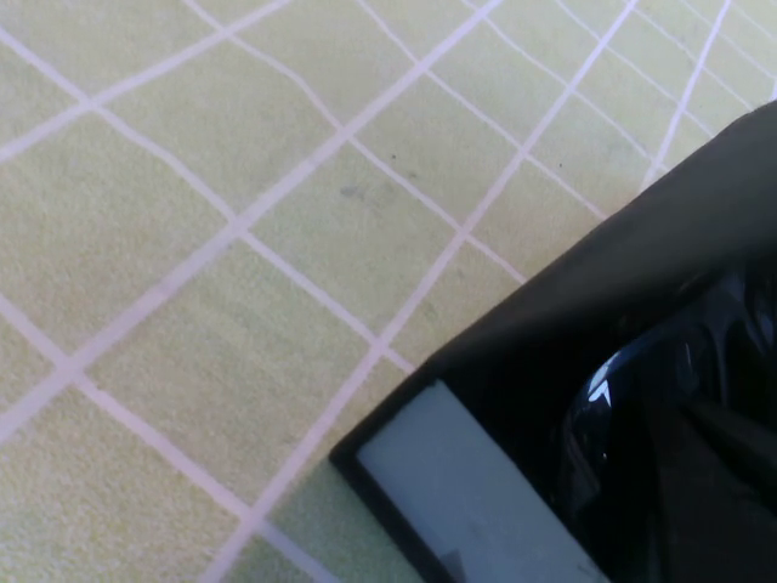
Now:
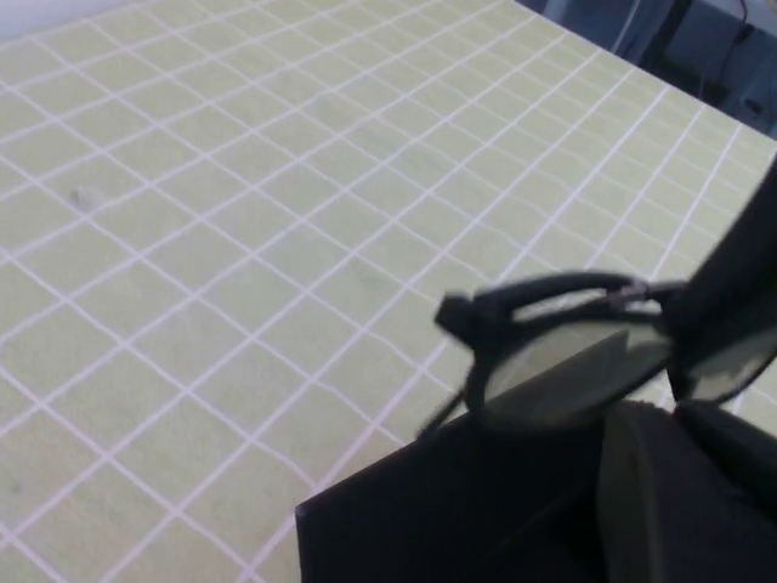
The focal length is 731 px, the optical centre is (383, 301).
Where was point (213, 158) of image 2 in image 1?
out of view
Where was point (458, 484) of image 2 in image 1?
moved
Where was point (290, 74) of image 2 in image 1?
out of view
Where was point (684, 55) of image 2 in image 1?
out of view
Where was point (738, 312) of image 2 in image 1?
moved
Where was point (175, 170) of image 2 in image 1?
out of view
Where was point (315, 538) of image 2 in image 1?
moved
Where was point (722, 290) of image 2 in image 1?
moved
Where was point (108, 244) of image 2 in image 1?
out of view
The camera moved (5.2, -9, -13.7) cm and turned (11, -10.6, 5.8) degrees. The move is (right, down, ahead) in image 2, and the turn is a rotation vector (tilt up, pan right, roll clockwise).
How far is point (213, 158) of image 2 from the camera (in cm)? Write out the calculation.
In image 1: out of view, so can't triangulate
Depth ≈ 47.2 cm
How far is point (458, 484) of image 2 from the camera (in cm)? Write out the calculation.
In image 1: it moved, so can't triangulate
Depth ≈ 26.9 cm
